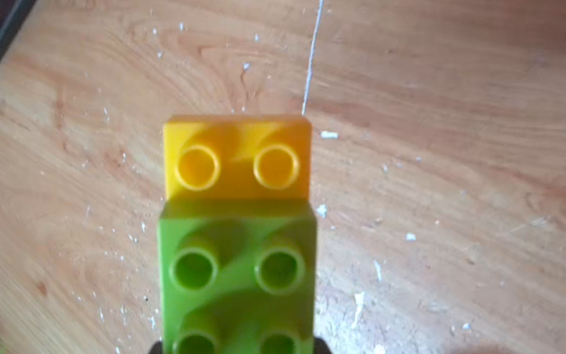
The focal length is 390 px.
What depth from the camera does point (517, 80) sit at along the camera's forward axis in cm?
19.5

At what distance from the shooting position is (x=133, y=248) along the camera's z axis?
316 mm

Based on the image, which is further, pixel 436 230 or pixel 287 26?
pixel 287 26

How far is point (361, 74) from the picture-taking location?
225mm

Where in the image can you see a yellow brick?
(238,158)

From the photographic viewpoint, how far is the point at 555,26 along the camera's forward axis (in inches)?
7.36

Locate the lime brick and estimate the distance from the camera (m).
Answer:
(238, 284), 0.076 m

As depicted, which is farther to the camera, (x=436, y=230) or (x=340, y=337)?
(x=340, y=337)

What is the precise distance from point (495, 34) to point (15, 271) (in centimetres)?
46.9

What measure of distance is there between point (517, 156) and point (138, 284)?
0.277 m

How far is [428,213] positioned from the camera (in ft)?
0.715

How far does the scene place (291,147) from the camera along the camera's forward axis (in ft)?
0.250

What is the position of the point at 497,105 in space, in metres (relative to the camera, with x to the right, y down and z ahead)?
(0.103, -0.034, 0.200)

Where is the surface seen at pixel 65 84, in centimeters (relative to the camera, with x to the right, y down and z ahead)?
(-20.7, -8.2, 33.7)

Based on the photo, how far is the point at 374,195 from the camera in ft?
0.751

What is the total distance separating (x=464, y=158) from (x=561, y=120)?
1.66 inches

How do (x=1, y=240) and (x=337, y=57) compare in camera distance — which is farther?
(x=1, y=240)

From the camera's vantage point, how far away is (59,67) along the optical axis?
0.338 metres
